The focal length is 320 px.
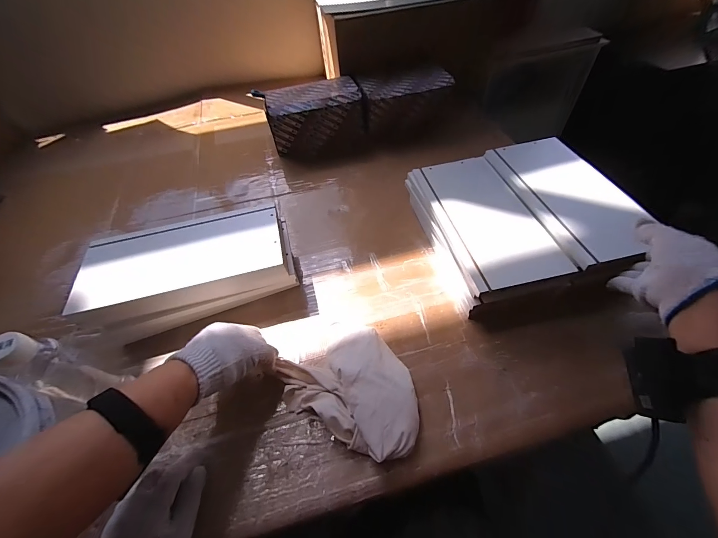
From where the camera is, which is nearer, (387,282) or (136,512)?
(136,512)

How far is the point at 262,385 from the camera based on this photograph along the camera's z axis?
46.0 cm

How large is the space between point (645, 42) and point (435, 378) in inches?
66.98

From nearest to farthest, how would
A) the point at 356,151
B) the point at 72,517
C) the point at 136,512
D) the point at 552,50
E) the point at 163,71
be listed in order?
the point at 72,517
the point at 136,512
the point at 356,151
the point at 552,50
the point at 163,71

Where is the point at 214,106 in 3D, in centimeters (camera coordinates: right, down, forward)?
(-46.2, -52.2, 101.6)

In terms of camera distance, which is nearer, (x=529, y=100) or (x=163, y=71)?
(x=529, y=100)

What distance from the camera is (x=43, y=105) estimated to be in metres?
0.996

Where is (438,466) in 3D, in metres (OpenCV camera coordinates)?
(0.097, 0.241, 0.386)

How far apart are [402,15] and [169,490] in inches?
42.47

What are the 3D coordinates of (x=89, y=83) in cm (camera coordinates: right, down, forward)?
(-94.0, -64.8, 110.6)

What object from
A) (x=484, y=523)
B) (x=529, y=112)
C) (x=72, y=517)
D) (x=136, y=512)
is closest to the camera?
(x=72, y=517)

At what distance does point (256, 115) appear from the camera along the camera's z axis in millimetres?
992

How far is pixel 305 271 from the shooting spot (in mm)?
582

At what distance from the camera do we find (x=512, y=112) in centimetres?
110.0

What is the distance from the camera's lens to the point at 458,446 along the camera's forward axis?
0.396 meters

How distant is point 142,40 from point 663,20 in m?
1.973

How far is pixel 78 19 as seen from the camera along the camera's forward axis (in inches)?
40.52

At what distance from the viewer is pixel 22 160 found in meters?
0.872

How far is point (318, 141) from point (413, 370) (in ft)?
2.098

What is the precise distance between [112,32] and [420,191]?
4.242 ft

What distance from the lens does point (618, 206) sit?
0.497 meters

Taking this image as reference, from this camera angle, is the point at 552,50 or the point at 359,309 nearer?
the point at 359,309

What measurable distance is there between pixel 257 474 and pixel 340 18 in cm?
96.1
